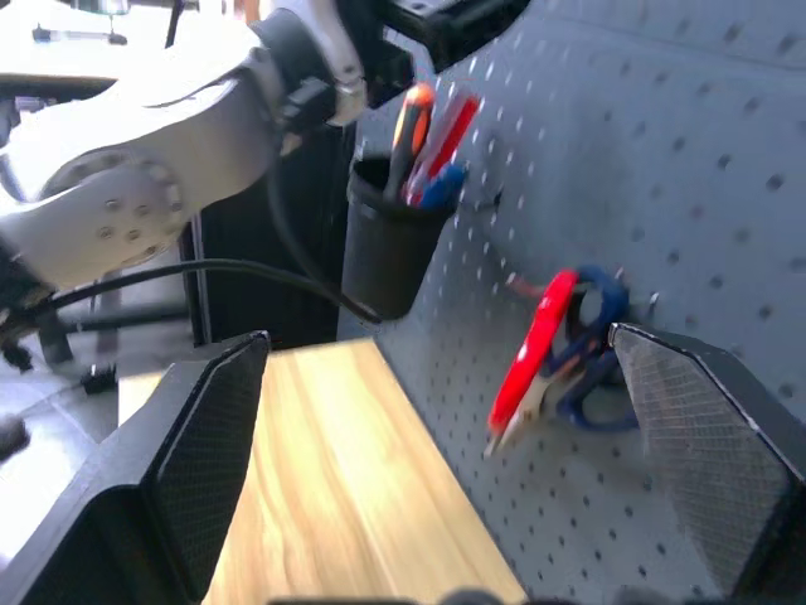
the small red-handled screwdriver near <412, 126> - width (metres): 0.02
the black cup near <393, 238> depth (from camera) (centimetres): 34
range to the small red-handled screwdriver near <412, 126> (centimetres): 35
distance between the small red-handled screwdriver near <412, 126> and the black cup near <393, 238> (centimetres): 8
